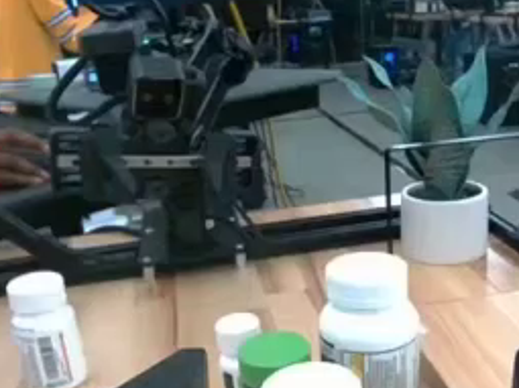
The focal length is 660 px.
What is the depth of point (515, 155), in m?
3.961
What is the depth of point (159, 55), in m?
0.594
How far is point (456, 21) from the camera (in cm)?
449.8
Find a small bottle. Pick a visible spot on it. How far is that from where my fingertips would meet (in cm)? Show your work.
Where the fingertips would meet: pixel (371, 372), depth ≈ 10.9 cm
Small bottle: pixel (47, 334), depth ≈ 52.5 cm
Ahead = object depth - fingertip depth = 52.5 - 10.9 = 41.6 cm
Right of the fingertips ≈ -21.8 cm
Down from the fingertips ≈ 4.1 cm
Total distance = √(ahead² + right² + down²) = √(41.6² + (-21.8)² + 4.1²) = 47.1 cm
